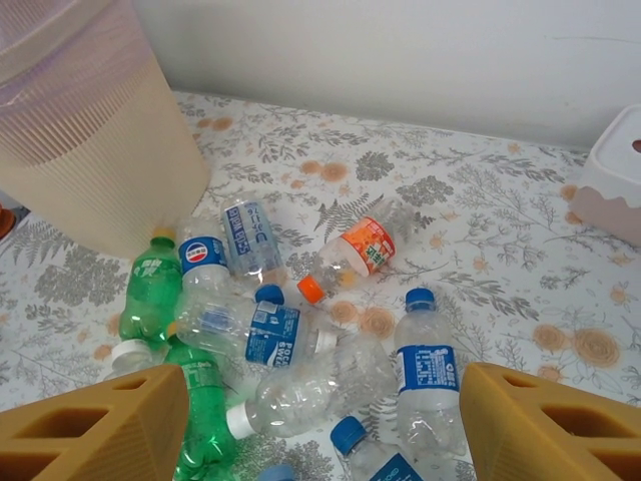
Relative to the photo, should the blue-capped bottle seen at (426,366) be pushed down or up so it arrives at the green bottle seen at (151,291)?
Up
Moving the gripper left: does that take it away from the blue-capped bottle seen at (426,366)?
Yep
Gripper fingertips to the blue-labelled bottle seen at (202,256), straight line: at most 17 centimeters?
Nope
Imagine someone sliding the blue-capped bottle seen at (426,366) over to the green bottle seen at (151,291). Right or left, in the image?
Left
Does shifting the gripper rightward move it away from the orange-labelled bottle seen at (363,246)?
Nope
